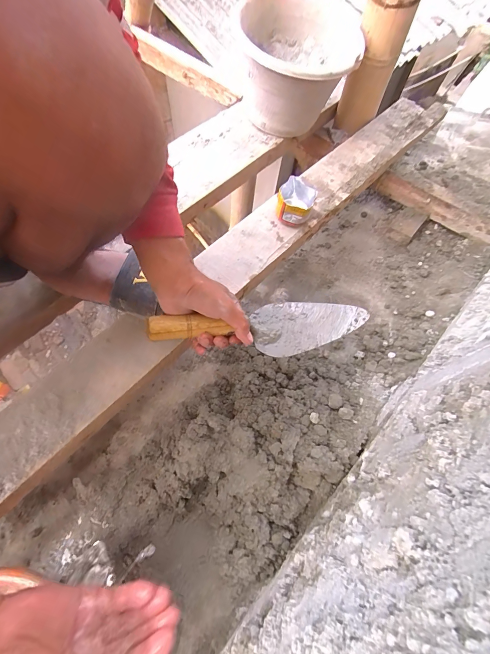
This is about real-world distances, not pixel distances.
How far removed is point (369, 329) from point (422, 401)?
293 millimetres

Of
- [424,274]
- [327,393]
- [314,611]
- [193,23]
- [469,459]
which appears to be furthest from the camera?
[193,23]

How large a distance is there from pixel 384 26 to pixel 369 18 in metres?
0.040

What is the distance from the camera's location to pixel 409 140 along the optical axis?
0.700 meters

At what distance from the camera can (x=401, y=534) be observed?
0.737 feet

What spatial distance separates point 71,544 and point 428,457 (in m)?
0.532

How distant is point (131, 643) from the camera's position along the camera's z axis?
0.261 m

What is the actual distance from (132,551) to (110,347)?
312 mm

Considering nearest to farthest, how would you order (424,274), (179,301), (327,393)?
(179,301), (327,393), (424,274)

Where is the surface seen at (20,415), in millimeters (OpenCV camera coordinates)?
(-301, 119, 428)

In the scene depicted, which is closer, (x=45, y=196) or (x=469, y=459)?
(x=45, y=196)

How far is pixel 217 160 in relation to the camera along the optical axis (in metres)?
0.657

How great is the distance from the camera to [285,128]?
2.140 feet

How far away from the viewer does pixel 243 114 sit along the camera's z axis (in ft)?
2.297

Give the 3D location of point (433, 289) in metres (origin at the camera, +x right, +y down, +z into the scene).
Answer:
(0.399, -0.079, 0.674)

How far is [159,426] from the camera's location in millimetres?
583

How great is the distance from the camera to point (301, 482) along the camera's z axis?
19.17 inches

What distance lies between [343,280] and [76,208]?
63.2cm

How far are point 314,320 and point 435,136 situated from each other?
81.1cm

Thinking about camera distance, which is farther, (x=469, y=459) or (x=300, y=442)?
(x=300, y=442)

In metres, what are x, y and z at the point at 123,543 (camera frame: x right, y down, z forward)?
(-0.187, 0.331, 0.488)

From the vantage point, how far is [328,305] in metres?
0.500

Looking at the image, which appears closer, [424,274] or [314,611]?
[314,611]
